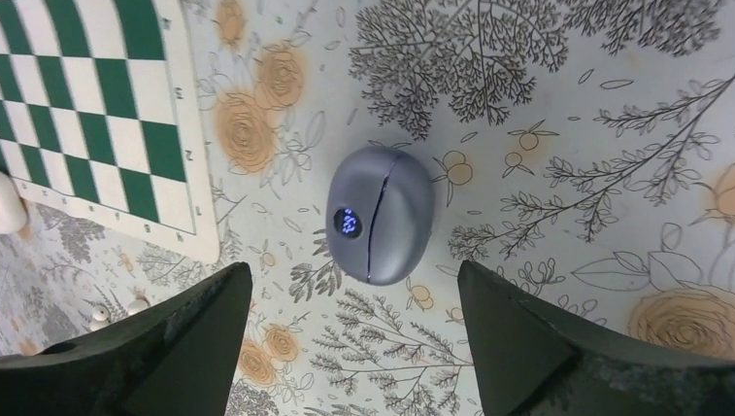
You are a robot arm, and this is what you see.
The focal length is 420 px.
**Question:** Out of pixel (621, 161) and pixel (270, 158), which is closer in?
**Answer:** Pixel (621, 161).

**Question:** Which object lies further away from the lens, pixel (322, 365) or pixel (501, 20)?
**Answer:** Pixel (322, 365).

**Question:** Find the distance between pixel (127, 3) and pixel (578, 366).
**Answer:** About 27.9 centimeters.

